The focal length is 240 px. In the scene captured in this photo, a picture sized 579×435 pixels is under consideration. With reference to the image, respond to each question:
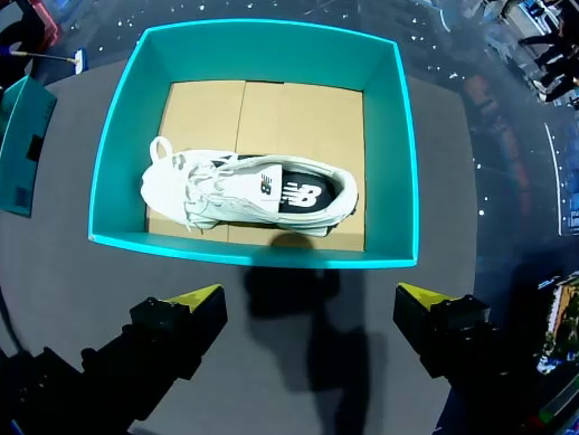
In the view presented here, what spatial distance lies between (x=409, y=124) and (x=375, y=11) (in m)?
0.476

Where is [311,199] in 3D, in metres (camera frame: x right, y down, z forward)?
(0.028, -0.023, 0.303)

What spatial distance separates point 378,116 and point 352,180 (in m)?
0.156

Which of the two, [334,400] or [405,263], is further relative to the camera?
[334,400]

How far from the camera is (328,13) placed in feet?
1.313

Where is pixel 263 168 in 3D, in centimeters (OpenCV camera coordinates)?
(-2.9, -5.4, 25.7)

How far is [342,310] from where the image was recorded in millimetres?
354

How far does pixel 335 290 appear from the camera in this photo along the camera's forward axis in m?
0.356

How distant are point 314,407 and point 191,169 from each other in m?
0.446

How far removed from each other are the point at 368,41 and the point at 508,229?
0.541m

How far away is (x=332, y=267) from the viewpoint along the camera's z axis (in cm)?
21.5

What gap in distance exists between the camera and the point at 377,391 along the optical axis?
34.8 centimetres

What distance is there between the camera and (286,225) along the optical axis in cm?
27.9

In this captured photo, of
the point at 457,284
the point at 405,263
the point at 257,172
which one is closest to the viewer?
the point at 405,263

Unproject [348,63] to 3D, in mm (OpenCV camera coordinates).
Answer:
(87, -236, 300)

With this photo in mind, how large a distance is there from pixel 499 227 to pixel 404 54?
473mm

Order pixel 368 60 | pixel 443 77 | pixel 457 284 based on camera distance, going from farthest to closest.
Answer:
pixel 443 77 > pixel 457 284 > pixel 368 60

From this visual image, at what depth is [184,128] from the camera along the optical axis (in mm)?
344

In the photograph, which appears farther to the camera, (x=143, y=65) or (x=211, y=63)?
(x=211, y=63)

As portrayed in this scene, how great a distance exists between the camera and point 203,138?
34.6cm

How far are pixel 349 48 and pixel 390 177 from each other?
0.196 metres

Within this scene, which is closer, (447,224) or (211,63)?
(211,63)

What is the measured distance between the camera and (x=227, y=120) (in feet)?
1.151
